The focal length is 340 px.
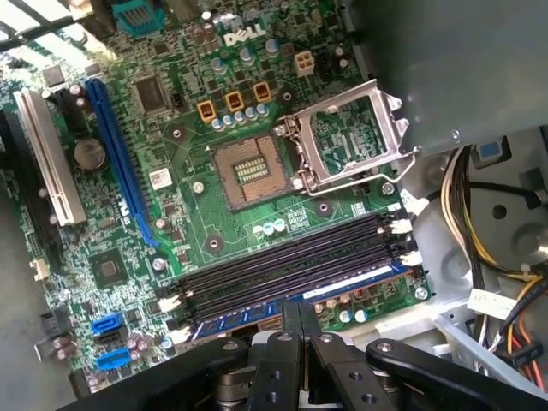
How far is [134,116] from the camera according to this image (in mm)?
220

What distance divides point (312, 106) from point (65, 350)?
0.223m

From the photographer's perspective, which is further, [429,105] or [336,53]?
[336,53]

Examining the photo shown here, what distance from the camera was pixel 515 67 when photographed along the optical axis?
10.7 cm

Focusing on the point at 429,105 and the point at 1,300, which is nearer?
the point at 429,105

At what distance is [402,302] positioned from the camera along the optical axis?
22.3 cm

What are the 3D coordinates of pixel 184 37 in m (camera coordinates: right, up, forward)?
(-0.058, 0.111, 0.217)

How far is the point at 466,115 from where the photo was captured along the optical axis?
139 mm

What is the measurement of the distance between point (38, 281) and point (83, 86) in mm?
132

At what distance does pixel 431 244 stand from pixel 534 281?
0.060m

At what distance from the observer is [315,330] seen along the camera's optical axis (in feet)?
0.415

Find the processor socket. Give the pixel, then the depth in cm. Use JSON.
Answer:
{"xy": [347, 141], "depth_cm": 21.9}

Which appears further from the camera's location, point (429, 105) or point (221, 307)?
point (221, 307)

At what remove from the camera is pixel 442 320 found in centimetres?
21.8

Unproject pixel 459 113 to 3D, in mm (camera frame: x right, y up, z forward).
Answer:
(79, 41, 143)

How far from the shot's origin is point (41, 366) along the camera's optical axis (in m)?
0.209

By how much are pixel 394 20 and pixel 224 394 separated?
0.184m

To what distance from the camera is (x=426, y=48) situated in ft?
0.495
